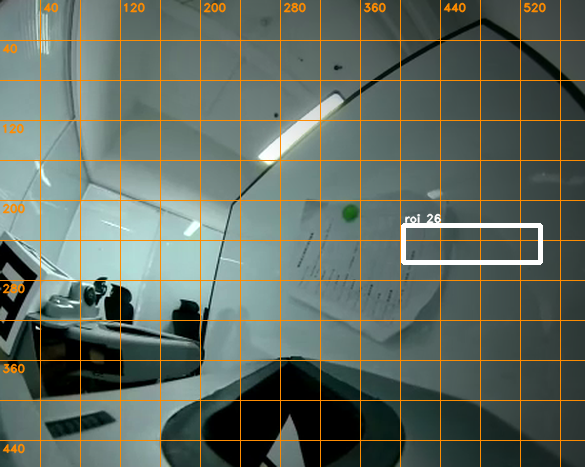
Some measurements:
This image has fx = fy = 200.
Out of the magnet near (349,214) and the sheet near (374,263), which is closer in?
sheet
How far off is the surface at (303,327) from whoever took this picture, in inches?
13.5
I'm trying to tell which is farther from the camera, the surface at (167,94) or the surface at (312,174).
surface at (167,94)
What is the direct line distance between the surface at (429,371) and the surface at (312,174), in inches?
18.8
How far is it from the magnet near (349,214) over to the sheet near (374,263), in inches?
4.4
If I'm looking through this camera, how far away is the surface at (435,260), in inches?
8.3
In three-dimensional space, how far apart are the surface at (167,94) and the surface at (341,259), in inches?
134.9
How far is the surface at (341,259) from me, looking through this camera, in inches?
13.1
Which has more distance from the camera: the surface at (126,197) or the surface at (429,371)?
surface at (126,197)
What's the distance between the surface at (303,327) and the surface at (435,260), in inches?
9.8
